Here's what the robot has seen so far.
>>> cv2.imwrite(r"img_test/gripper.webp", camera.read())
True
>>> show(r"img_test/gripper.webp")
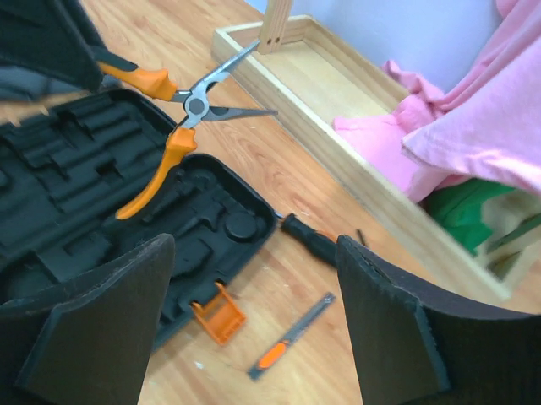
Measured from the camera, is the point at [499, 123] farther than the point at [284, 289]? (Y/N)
N
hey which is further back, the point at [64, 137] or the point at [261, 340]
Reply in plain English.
The point at [64, 137].
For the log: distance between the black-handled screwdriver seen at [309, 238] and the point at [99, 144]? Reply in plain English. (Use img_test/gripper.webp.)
Looks like 267 mm.
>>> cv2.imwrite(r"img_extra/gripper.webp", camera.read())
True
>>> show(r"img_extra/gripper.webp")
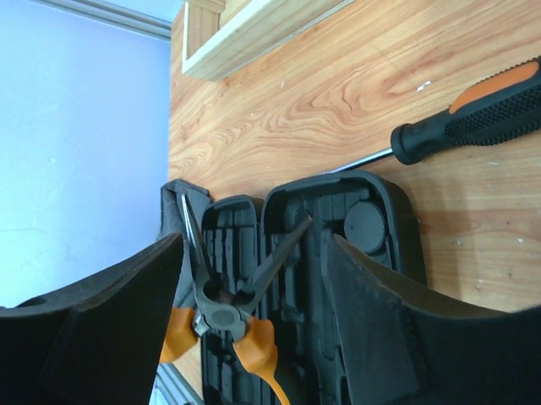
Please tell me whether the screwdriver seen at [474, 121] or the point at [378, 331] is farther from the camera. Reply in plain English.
That's the screwdriver seen at [474, 121].
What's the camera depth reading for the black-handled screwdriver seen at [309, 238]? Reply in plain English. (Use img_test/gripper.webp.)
Maybe 379 mm.
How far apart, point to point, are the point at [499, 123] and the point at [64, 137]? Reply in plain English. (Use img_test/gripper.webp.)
Around 430 mm, point to point.
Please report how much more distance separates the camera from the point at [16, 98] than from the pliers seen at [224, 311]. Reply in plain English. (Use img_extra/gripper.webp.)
I'd say 465 mm.
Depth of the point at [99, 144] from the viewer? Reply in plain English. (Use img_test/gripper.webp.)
Somewhere near 382 mm.
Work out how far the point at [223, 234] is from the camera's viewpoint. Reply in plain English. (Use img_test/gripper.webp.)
I'd estimate 368 mm.
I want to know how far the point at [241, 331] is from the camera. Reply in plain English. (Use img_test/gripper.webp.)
The depth is 320 mm.
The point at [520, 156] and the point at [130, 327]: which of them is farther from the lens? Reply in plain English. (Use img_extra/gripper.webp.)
the point at [520, 156]
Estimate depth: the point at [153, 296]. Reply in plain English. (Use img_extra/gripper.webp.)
Around 109 mm.
